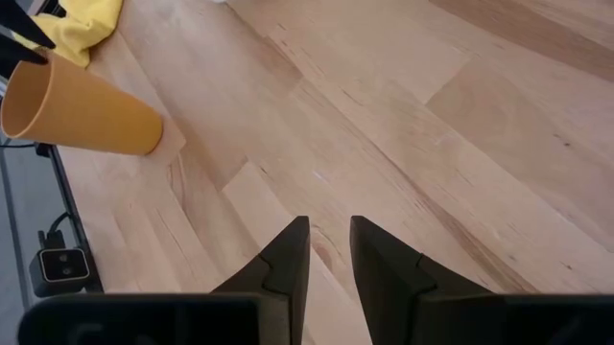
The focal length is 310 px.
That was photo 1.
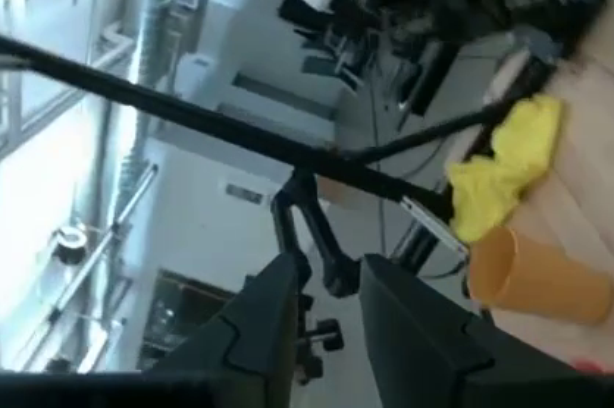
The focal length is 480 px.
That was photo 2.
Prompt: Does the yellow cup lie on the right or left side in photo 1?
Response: left

